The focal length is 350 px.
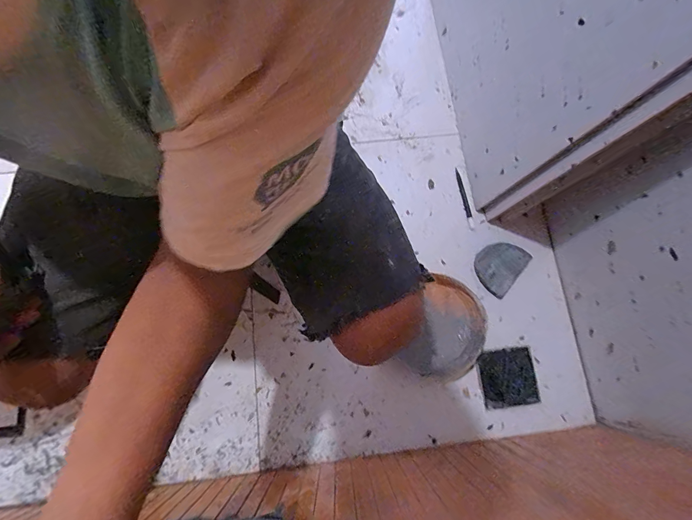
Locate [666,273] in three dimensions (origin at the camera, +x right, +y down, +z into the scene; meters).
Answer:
(0.463, 0.020, 0.500)

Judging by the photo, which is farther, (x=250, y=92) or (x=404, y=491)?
(x=404, y=491)

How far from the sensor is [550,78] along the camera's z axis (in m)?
0.574

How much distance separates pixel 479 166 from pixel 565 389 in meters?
0.482

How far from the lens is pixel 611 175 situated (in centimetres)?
55.7

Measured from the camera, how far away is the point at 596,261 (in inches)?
24.80

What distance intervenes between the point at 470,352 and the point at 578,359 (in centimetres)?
23.1

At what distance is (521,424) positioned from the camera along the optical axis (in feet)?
2.148

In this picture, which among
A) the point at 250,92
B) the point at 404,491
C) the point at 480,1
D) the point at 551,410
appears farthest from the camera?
the point at 480,1

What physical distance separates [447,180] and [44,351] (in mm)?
739

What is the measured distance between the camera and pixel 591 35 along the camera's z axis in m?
0.515

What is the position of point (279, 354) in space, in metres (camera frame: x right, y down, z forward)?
(-0.129, 0.183, 0.670)

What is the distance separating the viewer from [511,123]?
68.8cm

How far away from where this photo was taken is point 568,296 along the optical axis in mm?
710

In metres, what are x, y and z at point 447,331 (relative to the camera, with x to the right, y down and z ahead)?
(0.198, 0.140, 0.676)

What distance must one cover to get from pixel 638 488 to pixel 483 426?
0.751 ft

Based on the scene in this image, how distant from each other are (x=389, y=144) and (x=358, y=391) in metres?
0.543

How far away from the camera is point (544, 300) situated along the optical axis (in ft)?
2.338

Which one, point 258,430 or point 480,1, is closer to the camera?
point 258,430

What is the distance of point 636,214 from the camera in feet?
1.801

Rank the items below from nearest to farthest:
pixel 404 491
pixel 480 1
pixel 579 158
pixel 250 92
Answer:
pixel 250 92, pixel 579 158, pixel 404 491, pixel 480 1

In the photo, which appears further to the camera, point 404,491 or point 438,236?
point 438,236

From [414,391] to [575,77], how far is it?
1.914ft
